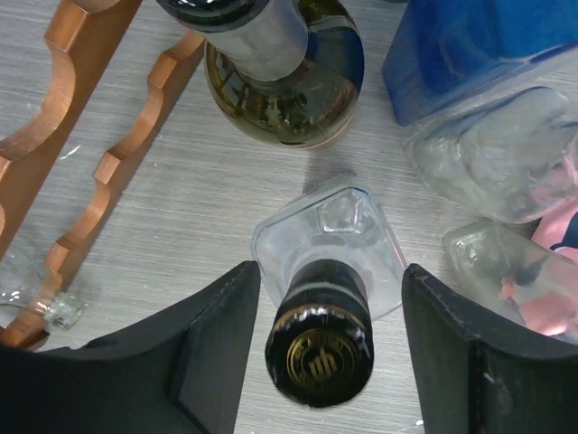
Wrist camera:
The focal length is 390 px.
Q: If you faced the camera, which of your ears, right or left, would be farther from the bottle at pixel column 514, row 157?
A: Right.
Q: Which thirds line could the bottle at pixel column 514, row 157 reach without crossing the centre of the frame: left or right?
A: Right.
Q: Which side of the wine rack at pixel column 88, row 22 do I nudge, right or left, so it ends up farther from the middle of the image?
A: Right.
Q: The wine rack at pixel column 88, row 22 sits toward which compass direction, west or east, if this photo was taken with the camera level and looking north?
A: West.
